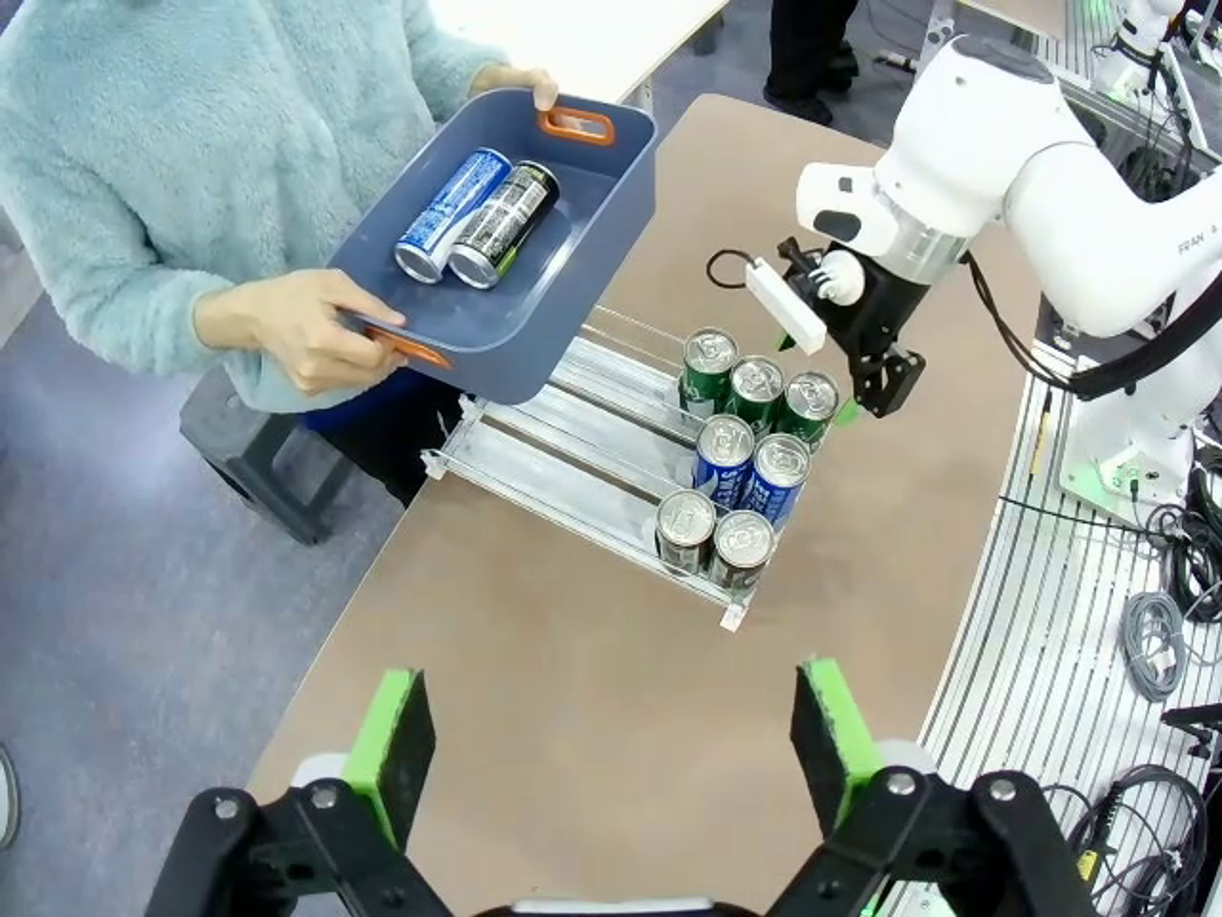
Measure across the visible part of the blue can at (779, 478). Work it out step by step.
Actual size ≈ 4.5 cm
Edge pixels: (754, 467), (801, 488)
Size in pixels = √((801 − 754)² + (488 − 467)²) = 51 px
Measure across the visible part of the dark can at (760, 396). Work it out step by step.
Actual size ≈ 4.5 cm
Edge pixels: (731, 387), (778, 402)
Size in pixels = √((778 − 731)² + (402 − 387)²) = 49 px
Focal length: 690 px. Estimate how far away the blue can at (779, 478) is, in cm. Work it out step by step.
Distance = focal length × actual size ÷ size in pixels = 690 × 4.5 ÷ 51 = 60.9 cm
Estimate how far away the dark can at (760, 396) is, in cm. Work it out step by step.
Distance = focal length × actual size ÷ size in pixels = 690 × 4.5 ÷ 49 = 63.4 cm
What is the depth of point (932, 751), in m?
0.721
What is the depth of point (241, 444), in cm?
134.9
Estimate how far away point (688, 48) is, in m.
2.448
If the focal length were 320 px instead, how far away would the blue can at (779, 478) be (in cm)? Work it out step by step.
Distance = focal length × actual size ÷ size in pixels = 320 × 4.5 ÷ 51 = 28.2 cm
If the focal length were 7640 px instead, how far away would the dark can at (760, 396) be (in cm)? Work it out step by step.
Distance = focal length × actual size ÷ size in pixels = 7640 × 4.5 ÷ 49 = 701.6 cm
